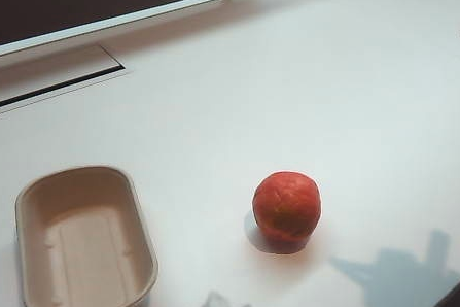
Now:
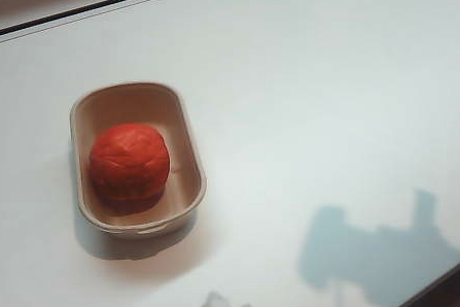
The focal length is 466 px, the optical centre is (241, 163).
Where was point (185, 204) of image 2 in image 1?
[137, 290]
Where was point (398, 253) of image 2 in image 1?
out of view
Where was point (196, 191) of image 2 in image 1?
[147, 275]
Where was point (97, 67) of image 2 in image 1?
[45, 151]
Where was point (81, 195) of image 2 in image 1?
[27, 290]
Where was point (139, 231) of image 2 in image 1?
out of view
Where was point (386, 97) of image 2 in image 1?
[329, 166]
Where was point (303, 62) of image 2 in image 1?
[249, 136]
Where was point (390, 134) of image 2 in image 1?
[336, 202]
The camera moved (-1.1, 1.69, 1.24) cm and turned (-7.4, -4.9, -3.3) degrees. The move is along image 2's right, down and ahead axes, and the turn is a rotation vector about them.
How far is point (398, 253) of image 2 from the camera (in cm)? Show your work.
In image 1: out of view, so can't triangulate
Depth ~ 43.8 cm
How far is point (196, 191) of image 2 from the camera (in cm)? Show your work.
In image 1: (147, 275)
Lens distortion: small
Without the rotation = (147, 275) rotated by (7.4, 4.9, 3.3) degrees = (185, 208)
Shift in y = 208 - 191 = 17 px
Pixels from centre = 208 - 163 = 45 px
Depth = (focal length * move down - pixels from centre * move ahead) / shift = (466 * 1.69 - 45 * 1.24) / 17 = (787.54 - 55.8) / 17 = 731.74 / 17 = 43.0 cm
